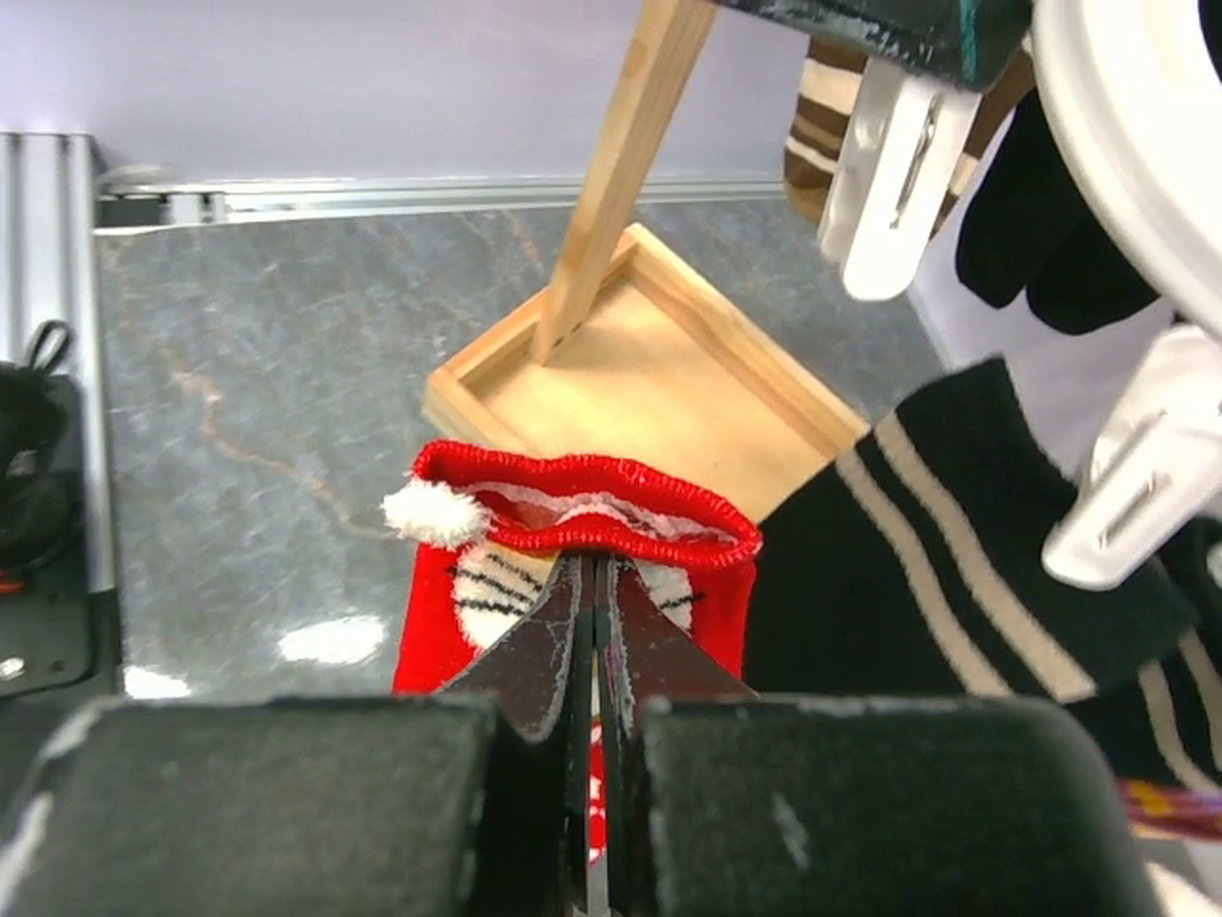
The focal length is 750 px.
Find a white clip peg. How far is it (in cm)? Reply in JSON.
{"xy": [909, 123], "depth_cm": 11.8}
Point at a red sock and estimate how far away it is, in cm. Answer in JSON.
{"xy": [489, 516], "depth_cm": 13.3}
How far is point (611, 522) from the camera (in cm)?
13.6
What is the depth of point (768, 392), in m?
0.632
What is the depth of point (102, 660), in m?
0.427
